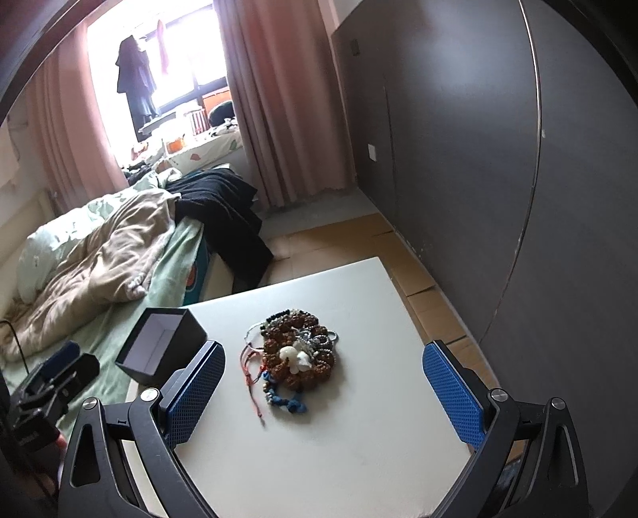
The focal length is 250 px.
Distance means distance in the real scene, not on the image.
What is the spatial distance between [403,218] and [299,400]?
1011 mm

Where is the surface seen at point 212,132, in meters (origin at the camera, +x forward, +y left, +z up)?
(1.482, 0.824, 1.064)

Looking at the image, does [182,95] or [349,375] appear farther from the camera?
[182,95]

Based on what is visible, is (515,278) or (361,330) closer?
(361,330)

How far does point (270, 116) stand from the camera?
1.258 metres

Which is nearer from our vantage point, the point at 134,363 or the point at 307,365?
the point at 307,365

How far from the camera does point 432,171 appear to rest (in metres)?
0.708

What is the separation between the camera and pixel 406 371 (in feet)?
0.792

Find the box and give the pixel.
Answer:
(160, 345)

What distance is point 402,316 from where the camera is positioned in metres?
0.297

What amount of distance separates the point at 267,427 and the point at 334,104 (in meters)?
1.630

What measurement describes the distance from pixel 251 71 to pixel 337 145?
2.460 ft

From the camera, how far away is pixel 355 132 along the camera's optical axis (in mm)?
1359

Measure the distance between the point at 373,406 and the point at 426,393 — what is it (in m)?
0.057

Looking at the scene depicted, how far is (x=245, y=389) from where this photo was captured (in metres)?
0.264

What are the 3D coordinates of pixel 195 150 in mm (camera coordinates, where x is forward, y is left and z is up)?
(1397, 886, 873)

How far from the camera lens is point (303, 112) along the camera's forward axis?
4.237ft

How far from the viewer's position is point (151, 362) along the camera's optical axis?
0.309 meters
